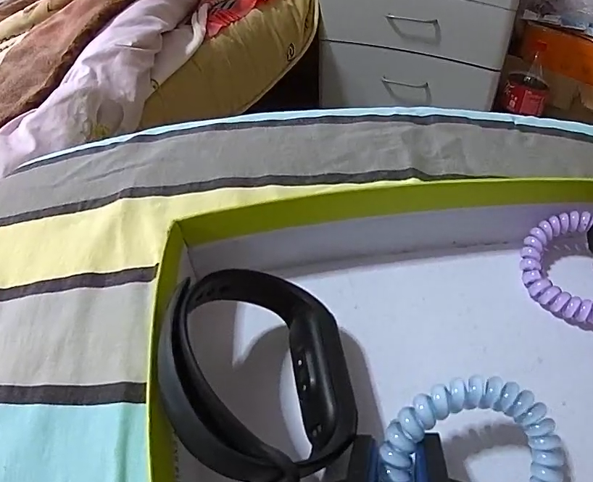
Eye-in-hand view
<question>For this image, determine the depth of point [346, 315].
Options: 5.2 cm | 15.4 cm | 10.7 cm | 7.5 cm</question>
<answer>15.4 cm</answer>
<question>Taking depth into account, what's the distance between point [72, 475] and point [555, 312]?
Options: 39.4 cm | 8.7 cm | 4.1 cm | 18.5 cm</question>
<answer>18.5 cm</answer>
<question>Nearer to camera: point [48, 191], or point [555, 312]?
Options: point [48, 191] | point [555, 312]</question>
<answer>point [555, 312]</answer>
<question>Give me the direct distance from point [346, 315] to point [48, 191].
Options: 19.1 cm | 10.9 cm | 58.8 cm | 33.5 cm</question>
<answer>19.1 cm</answer>
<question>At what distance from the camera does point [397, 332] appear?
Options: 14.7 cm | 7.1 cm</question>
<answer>14.7 cm</answer>
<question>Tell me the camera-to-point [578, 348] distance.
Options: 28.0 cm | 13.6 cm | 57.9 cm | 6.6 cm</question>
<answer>13.6 cm</answer>
